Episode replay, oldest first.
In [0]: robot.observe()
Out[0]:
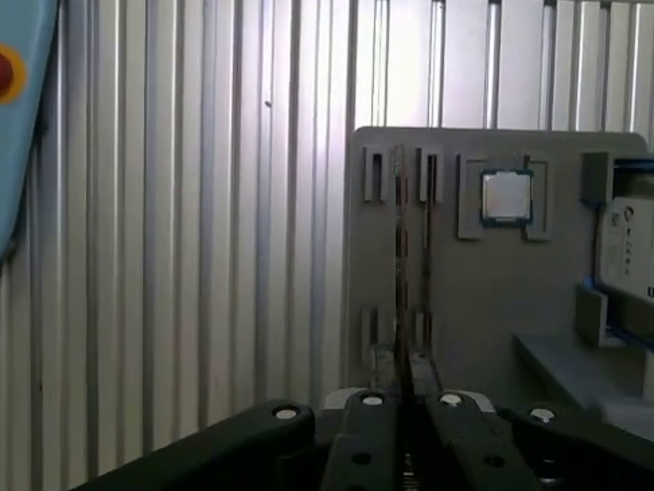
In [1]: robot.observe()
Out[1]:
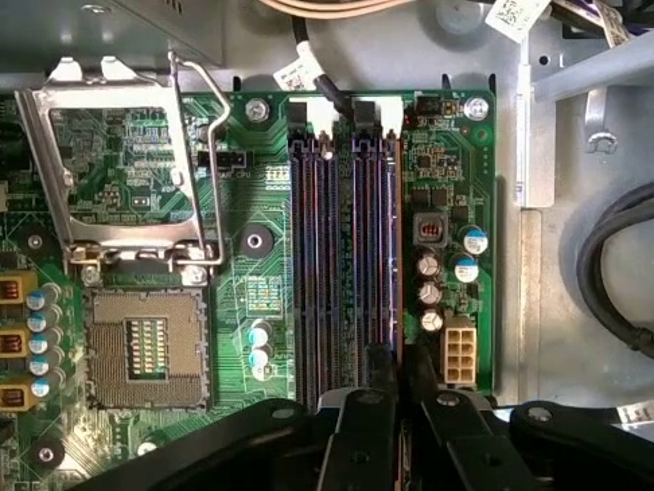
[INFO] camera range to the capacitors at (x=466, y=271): 7 inches
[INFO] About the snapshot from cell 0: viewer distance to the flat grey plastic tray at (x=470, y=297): 14 inches
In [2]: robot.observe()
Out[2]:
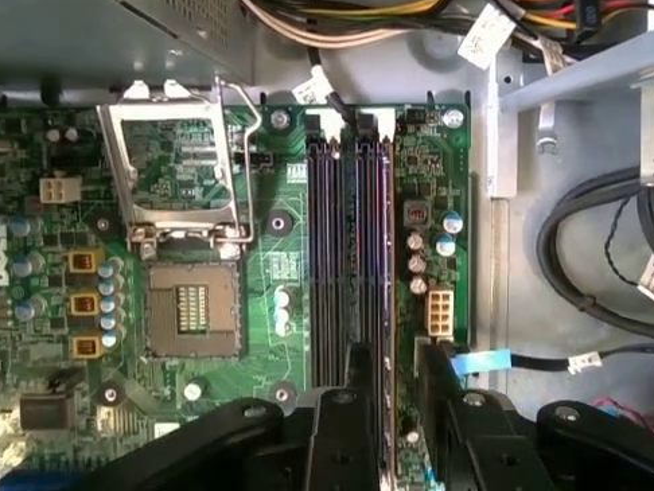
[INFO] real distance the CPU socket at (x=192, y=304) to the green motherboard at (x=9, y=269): 3 inches
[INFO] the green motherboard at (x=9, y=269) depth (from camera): 9 inches
